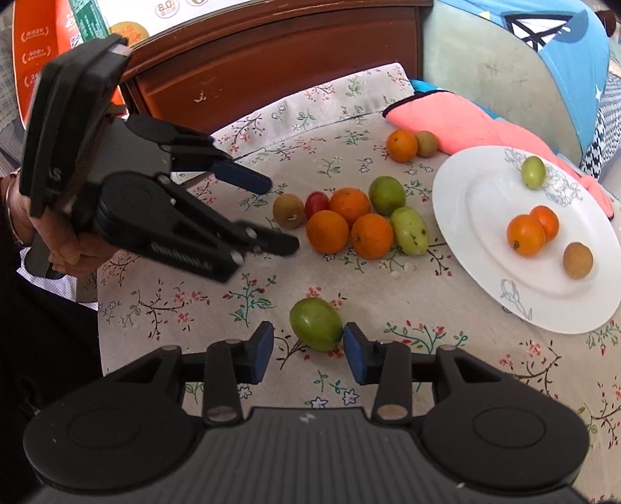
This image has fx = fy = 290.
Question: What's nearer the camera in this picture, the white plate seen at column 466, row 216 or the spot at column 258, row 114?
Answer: the white plate seen at column 466, row 216

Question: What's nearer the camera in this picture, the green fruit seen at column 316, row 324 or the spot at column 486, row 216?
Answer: the green fruit seen at column 316, row 324

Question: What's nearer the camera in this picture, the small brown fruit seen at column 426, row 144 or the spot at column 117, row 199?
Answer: the spot at column 117, row 199

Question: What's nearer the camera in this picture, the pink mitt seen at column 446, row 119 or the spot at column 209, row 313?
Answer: the spot at column 209, row 313

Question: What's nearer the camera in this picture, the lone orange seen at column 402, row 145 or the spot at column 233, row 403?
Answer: the spot at column 233, row 403

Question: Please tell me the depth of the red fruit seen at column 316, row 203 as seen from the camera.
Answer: about 229 mm

